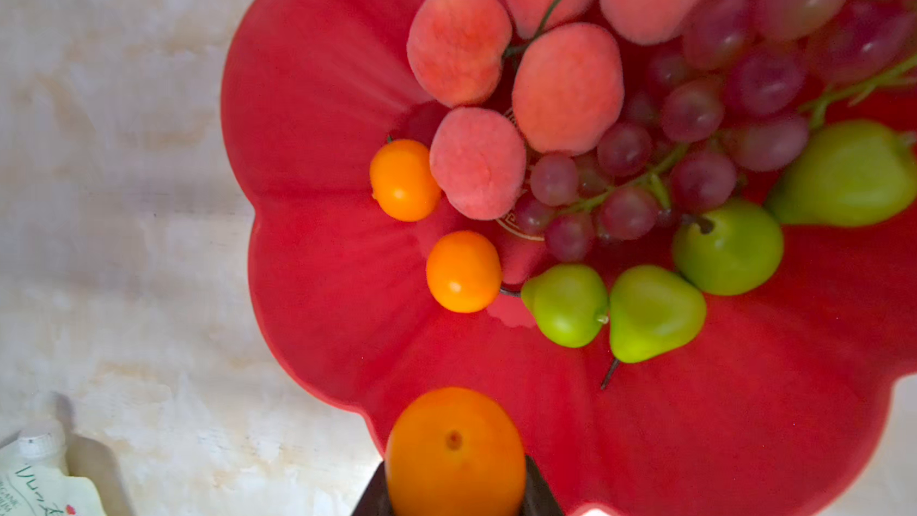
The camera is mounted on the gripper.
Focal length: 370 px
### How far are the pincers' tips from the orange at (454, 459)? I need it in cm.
2.4cm

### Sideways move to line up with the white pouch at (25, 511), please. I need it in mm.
left 318mm

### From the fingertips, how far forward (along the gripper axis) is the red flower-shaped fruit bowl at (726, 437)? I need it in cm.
2.0cm

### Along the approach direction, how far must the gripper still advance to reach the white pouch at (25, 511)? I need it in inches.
4.2in

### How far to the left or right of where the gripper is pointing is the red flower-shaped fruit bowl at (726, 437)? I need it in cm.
right 8.8cm

